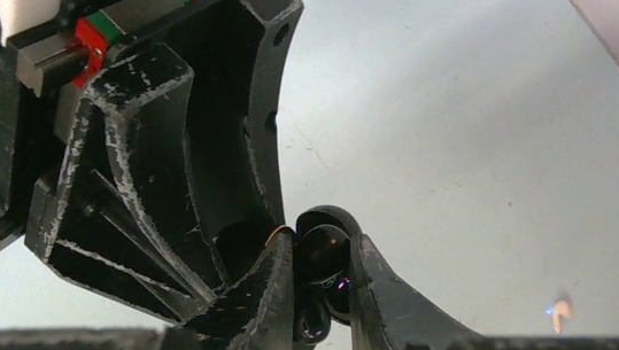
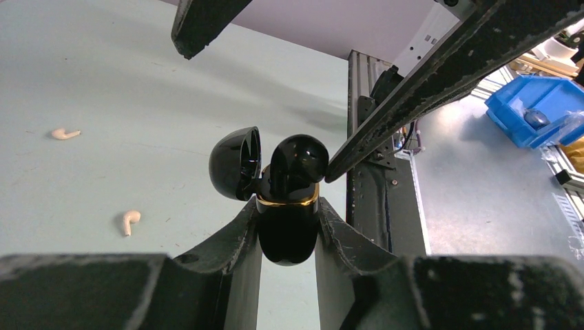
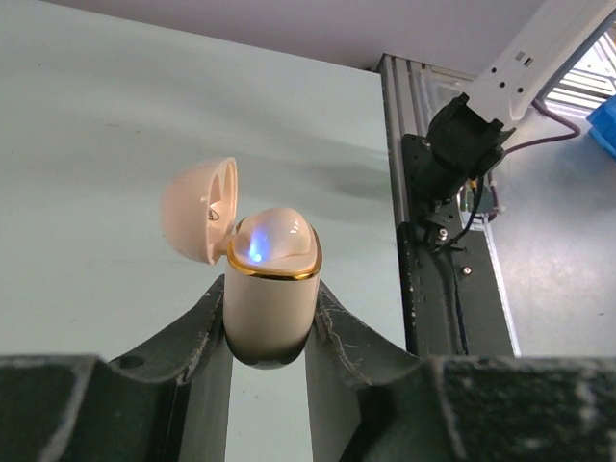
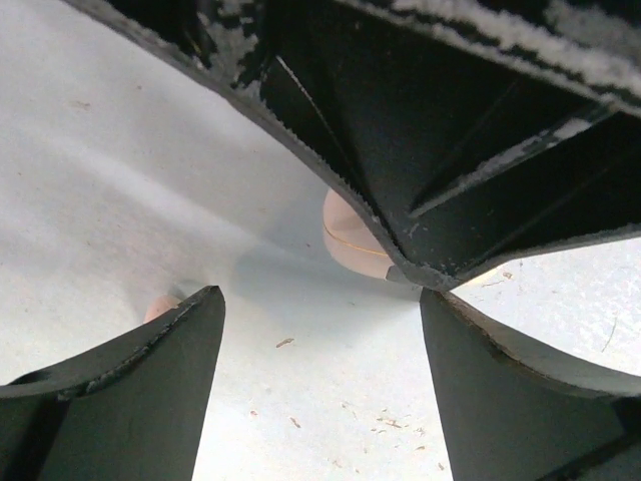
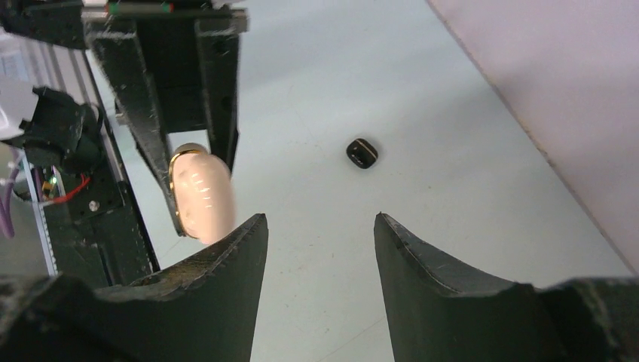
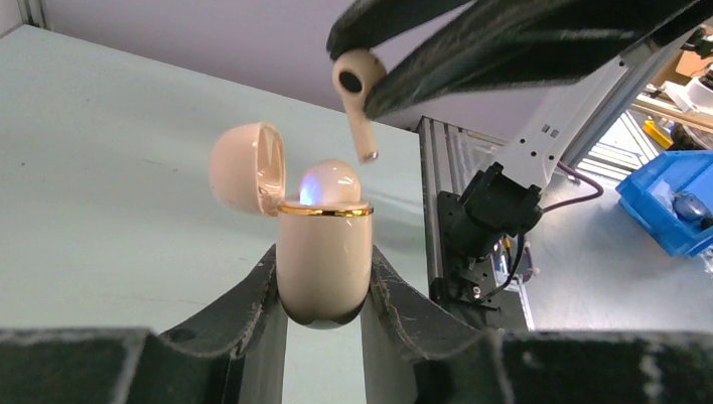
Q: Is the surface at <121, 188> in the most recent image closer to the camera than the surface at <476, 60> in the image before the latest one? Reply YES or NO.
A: YES
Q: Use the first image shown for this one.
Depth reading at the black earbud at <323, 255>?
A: 14.3 centimeters
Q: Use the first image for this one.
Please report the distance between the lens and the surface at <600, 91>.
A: 57.5 centimeters
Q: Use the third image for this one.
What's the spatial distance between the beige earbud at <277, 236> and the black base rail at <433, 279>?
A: 45.6 centimeters
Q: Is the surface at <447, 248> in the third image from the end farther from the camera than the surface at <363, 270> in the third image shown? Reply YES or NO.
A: NO
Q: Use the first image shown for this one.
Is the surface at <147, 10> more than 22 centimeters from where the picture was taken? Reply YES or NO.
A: NO
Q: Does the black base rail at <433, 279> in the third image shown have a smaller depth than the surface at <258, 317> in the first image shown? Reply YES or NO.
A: NO
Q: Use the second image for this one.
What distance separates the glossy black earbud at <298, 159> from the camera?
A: 9.3 centimeters
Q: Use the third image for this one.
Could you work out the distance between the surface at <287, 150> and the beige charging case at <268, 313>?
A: 51.2 centimeters
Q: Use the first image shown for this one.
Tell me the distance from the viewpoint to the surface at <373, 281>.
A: 10.3 centimeters
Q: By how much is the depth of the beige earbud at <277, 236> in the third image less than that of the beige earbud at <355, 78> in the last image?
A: 2.2 centimeters
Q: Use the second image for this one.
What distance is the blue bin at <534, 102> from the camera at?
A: 82.0 centimeters
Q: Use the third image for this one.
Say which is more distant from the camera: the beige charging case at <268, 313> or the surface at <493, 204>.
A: the surface at <493, 204>
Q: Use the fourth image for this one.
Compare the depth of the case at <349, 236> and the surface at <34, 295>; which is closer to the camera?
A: the case at <349, 236>
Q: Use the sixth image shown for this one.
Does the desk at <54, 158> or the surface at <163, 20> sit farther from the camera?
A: the surface at <163, 20>
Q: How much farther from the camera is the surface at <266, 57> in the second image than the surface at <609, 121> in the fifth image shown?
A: 16.2 centimeters
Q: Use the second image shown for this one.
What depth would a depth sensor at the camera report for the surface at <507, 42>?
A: 7.1 centimeters
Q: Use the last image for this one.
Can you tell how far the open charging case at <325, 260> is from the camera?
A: 9.1 centimeters
